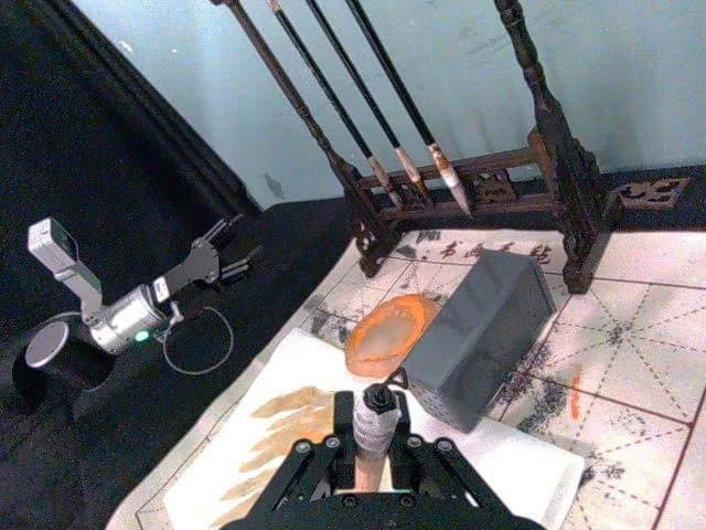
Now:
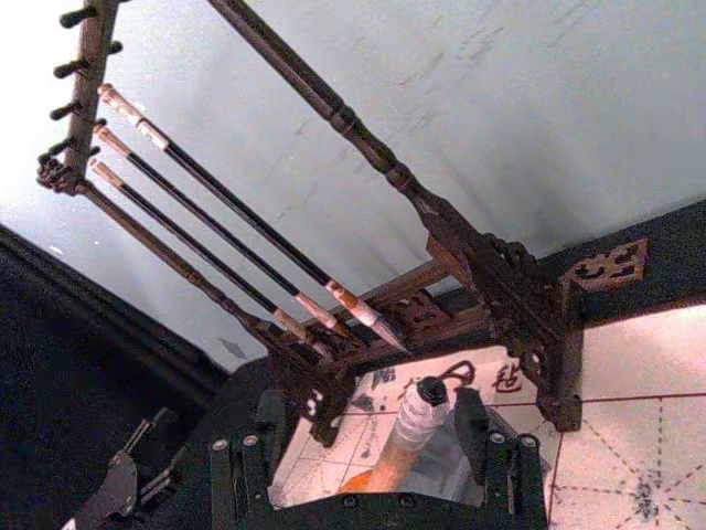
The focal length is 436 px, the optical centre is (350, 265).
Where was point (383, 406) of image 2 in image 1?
[425, 257]
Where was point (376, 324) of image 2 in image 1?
[457, 187]
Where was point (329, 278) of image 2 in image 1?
[433, 141]
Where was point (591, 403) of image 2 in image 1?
[600, 280]
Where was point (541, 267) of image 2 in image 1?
[599, 179]
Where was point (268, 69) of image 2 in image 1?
out of view
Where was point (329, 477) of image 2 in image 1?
[369, 297]
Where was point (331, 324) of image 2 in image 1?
[416, 179]
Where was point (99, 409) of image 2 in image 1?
[146, 208]
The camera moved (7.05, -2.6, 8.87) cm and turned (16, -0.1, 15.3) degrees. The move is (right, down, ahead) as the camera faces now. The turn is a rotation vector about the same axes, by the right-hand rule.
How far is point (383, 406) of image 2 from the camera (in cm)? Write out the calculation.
In image 1: (425, 257)
Lens distortion: small
Without the rotation = (425, 257) rotated by (-16, 0.1, -15.3) degrees = (440, 359)
Disparity in x = 440 - 383 = 57 px
Pixels from centre = 440 - 350 = 90 px
Depth = (focal length * move right - pixels from centre * move ahead) / disparity = (436 * 7.05 - 90 * 8.87) / 57 = (3073.8 - 798.3) / 57 = 2275.5 / 57 = 39.9 cm
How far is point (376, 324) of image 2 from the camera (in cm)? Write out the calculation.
In image 1: (457, 187)
Lens distortion: small
Without the rotation = (457, 187) rotated by (-16, 0.1, -15.3) degrees = (448, 283)
Disparity in x = 448 - 376 = 72 px
Pixels from centre = 448 - 350 = 98 px
Depth = (focal length * move right - pixels from centre * move ahead) / disparity = (436 * 7.05 - 98 * 8.87) / 72 = (3073.8 - 869.26) / 72 = 2204.54 / 72 = 30.6 cm
